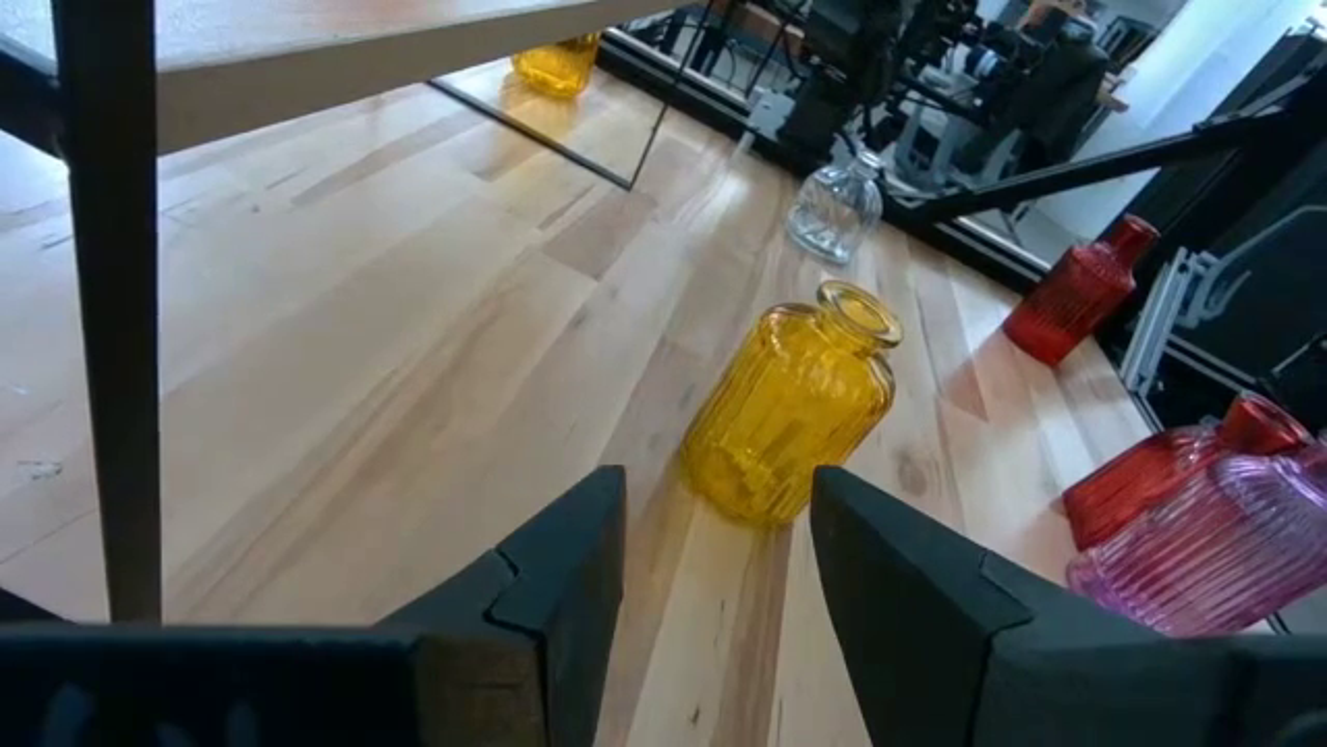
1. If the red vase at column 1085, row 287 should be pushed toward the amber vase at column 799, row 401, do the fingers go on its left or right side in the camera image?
right
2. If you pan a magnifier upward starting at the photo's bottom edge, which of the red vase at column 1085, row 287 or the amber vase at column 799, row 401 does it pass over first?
the amber vase
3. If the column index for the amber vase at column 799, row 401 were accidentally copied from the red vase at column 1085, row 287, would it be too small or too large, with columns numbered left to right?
too large
